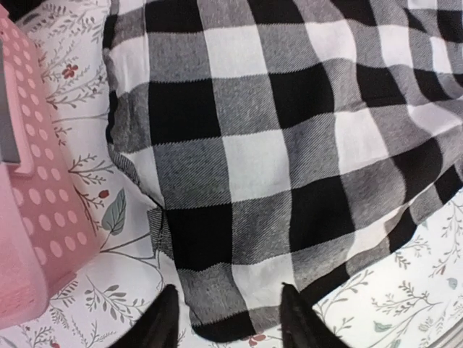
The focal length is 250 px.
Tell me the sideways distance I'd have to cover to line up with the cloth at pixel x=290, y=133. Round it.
My estimate is 4 cm right.
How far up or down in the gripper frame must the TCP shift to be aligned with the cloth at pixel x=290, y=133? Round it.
Move 4 cm up.
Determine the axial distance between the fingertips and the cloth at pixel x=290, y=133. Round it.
Roughly 8 cm.
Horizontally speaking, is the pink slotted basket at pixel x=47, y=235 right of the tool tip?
No.
